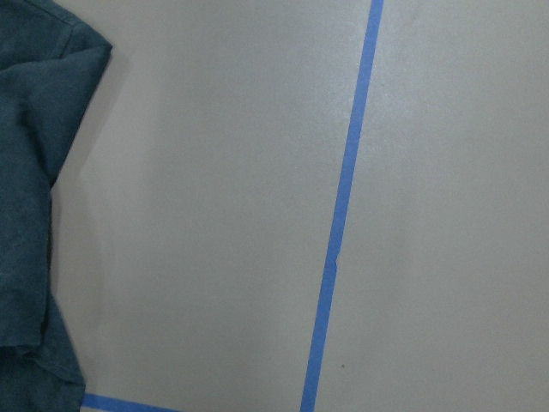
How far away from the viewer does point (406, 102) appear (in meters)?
0.322

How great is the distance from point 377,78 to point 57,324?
311 mm

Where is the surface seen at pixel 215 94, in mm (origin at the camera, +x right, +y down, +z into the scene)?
(-49, -89, 323)

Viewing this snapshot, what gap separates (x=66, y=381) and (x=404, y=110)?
32.8cm

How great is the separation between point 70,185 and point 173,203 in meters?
0.084

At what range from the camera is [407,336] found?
296 millimetres

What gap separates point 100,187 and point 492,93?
325mm

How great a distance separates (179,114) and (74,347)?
0.639 ft

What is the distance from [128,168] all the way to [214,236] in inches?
3.47

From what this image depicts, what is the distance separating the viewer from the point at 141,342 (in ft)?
0.967

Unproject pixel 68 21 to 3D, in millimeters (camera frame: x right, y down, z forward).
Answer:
(-170, -150, 324)

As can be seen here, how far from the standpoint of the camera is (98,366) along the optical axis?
293 mm

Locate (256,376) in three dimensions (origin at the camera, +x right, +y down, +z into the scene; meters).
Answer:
(-0.014, 0.126, 0.291)

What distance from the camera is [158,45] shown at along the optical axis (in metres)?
0.329

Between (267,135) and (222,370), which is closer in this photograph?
(222,370)

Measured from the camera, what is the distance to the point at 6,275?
11.64 inches

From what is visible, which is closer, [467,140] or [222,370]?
[222,370]

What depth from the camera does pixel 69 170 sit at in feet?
1.034

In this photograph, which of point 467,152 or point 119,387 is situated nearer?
point 119,387

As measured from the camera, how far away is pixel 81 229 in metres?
0.307

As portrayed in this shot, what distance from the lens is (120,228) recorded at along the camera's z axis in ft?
1.007
